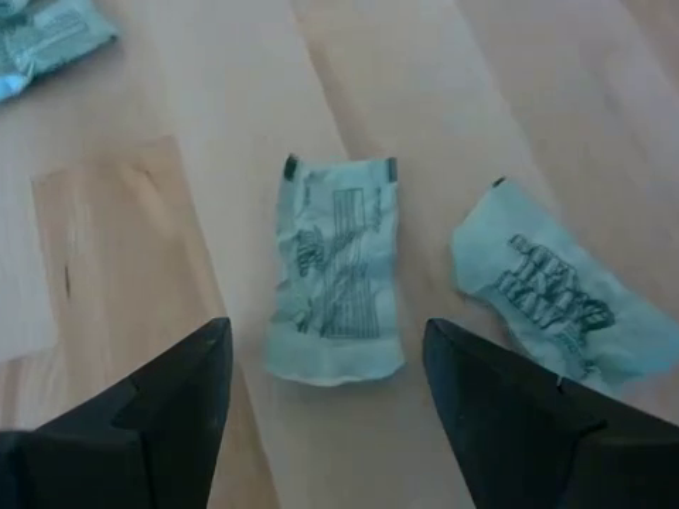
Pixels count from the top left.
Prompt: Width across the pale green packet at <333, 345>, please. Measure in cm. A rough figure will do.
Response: I'd put it at 3 cm.

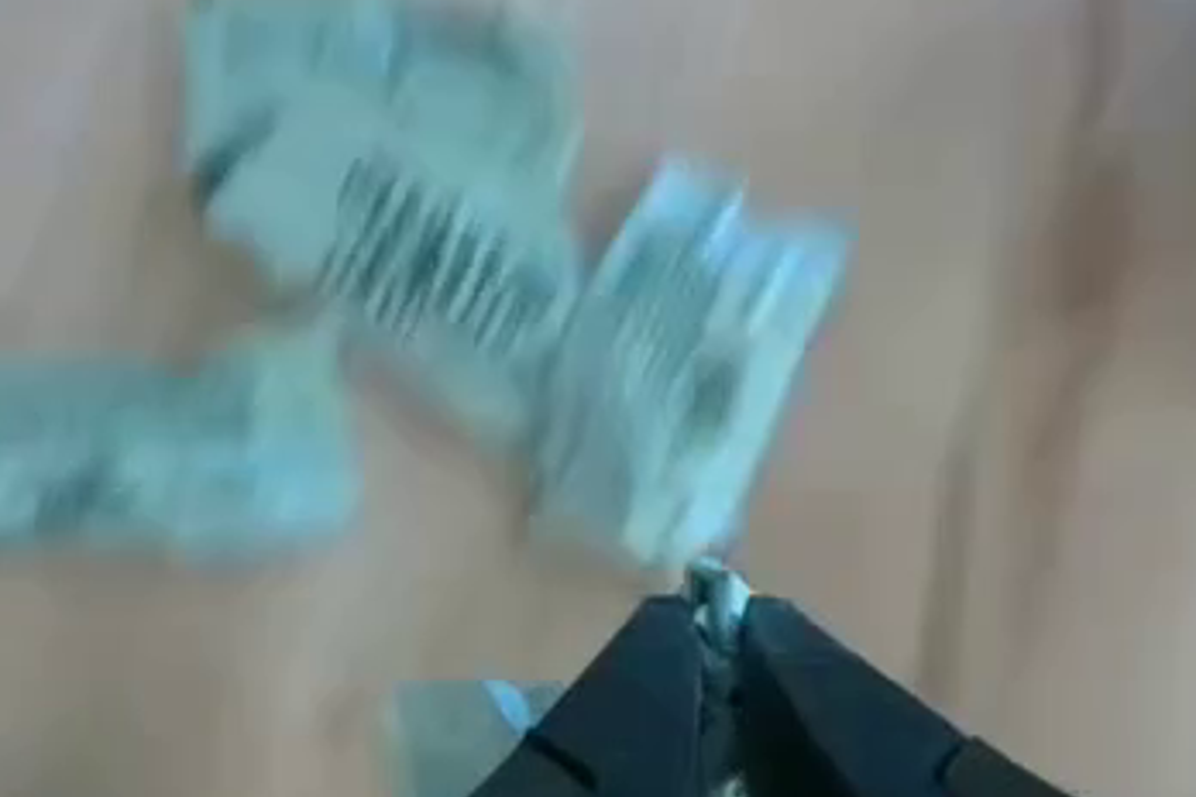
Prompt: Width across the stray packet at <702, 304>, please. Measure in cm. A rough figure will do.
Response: I'd put it at 3 cm.

